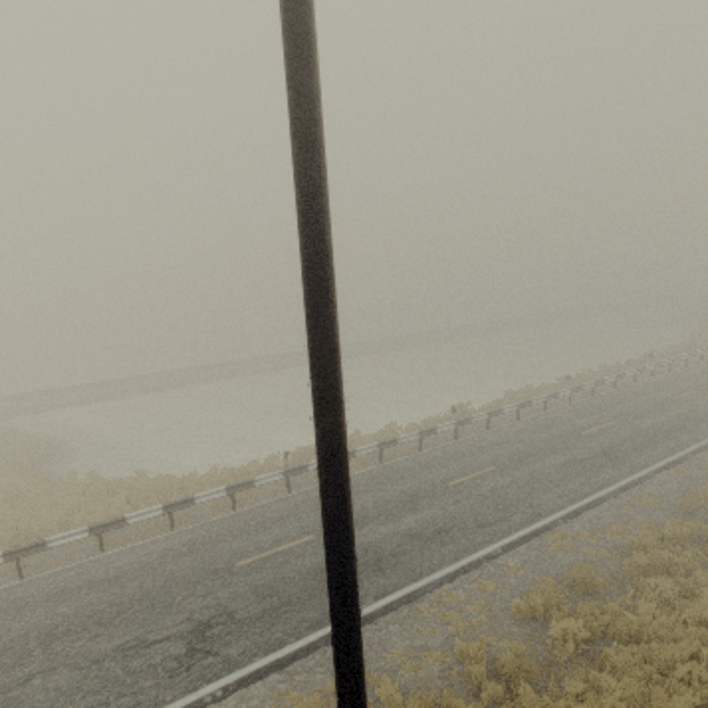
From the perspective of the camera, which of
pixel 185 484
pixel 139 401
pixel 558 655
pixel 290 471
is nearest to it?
pixel 558 655

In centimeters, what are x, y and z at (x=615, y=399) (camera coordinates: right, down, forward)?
(1194, 230, 2950)

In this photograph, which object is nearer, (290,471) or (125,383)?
(290,471)

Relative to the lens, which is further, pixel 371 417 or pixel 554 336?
pixel 554 336

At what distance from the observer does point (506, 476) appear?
63.0 feet

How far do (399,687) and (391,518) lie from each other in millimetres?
6846

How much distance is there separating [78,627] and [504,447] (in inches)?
612

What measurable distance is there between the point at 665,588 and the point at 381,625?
17.6ft

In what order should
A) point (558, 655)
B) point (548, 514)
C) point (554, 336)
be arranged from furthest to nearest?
point (554, 336) → point (548, 514) → point (558, 655)

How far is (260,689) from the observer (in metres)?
9.75

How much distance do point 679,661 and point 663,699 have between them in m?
1.38

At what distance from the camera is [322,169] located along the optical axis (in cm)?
467

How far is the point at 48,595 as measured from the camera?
1324cm

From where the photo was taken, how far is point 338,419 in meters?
4.84

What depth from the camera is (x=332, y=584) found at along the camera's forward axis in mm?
4997

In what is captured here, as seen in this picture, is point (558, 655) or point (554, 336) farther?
point (554, 336)

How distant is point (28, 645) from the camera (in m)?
11.1

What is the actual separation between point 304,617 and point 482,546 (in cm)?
492

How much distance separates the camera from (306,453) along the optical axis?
23190 millimetres

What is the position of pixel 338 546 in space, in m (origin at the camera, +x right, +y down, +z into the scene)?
(-0.13, 1.57, 4.93)
